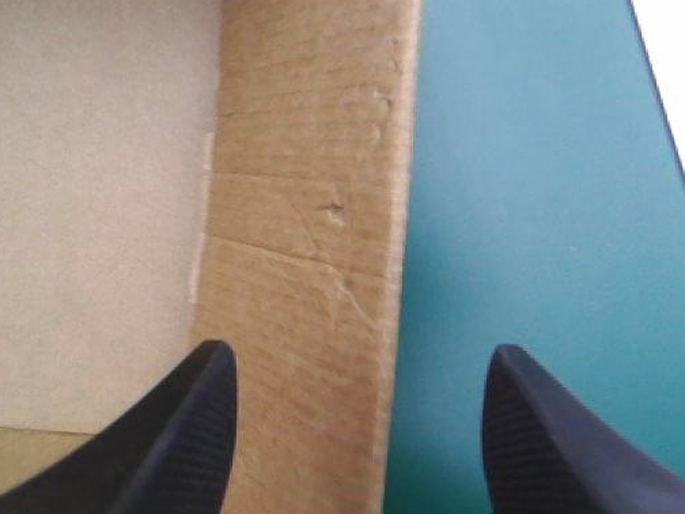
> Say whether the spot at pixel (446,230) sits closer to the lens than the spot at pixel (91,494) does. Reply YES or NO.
NO
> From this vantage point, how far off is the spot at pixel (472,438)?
Approximately 26.8 cm.
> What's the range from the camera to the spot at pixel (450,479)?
The camera is 27.0 cm from the spot at pixel (450,479).
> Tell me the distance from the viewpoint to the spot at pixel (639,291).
Roughly 26.0 cm from the viewpoint.
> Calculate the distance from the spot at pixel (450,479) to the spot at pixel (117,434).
About 20.5 cm.
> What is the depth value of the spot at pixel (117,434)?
About 8.8 cm.
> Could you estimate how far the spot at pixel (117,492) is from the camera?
It's about 7.5 cm away.
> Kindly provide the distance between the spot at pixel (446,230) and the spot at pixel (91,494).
About 20.3 cm, straight-line.
